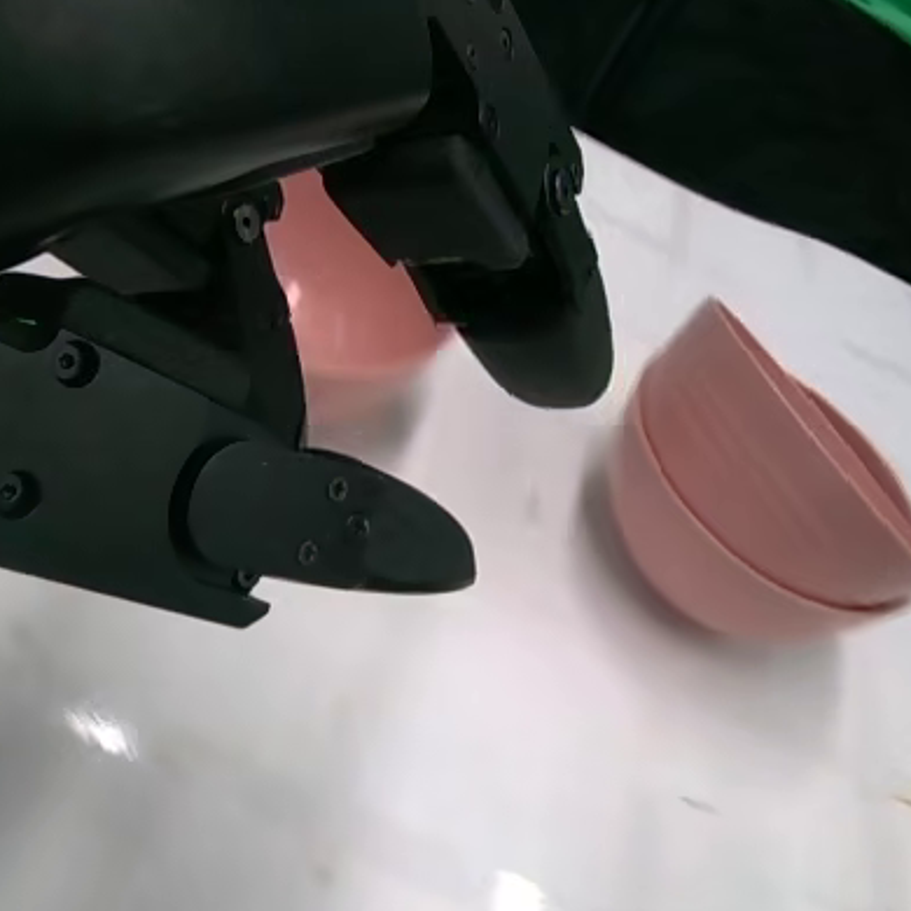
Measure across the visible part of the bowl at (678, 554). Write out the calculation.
True size ≈ 8.8 cm
Edges: (607, 462), (830, 636)
Apparent size = √((830 - 607)² + (636 - 462)²) = 283 px
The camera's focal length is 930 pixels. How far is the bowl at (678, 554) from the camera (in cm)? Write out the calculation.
Depth = focal length · true size / apparent size = 930 · 8.8 / 283 = 28.9 cm
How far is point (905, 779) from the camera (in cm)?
32.5
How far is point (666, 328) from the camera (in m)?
0.469
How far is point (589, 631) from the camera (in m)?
0.313
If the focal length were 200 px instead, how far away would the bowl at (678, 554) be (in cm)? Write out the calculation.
Depth = focal length · true size / apparent size = 200 · 8.8 / 283 = 6.2 cm
